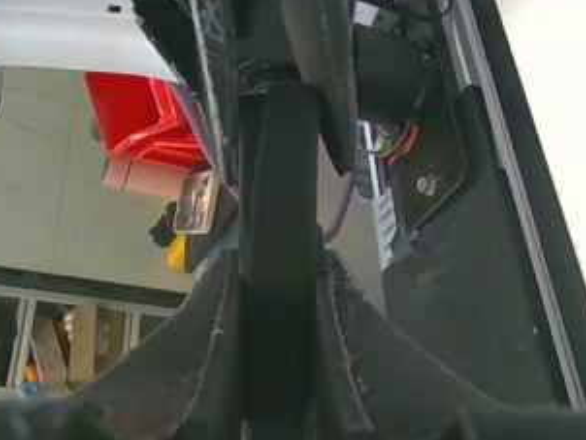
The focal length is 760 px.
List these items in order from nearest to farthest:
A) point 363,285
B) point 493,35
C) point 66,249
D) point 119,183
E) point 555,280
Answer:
point 555,280 → point 493,35 → point 363,285 → point 119,183 → point 66,249

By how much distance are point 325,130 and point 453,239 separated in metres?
0.30

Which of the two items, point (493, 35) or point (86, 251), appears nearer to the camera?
point (493, 35)

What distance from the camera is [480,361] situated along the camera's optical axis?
1.349 ft

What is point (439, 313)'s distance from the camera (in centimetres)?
45.4

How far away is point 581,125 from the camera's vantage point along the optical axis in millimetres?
374

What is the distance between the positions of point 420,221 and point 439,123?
0.211ft

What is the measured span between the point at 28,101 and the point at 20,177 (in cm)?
30.8

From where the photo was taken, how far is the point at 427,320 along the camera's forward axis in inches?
18.25

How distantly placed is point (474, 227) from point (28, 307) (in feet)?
8.06

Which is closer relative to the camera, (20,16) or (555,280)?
(555,280)

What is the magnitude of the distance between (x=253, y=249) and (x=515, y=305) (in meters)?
0.30

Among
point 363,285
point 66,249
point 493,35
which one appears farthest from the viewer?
point 66,249

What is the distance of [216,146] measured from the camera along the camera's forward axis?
173 millimetres

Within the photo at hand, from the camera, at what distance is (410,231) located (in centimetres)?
49.6

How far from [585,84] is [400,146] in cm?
15.9

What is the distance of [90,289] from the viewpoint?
2727 mm

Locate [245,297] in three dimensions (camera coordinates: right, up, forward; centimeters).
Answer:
(-0.8, -1.2, 12.1)

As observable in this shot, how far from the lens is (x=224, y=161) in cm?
16.9

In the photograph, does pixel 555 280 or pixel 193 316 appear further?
pixel 555 280

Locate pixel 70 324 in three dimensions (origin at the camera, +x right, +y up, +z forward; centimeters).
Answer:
(-78.6, -36.8, 269.2)

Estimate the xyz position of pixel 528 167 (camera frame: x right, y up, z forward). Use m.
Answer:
(0.128, 0.029, 0.410)

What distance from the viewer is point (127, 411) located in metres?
0.07
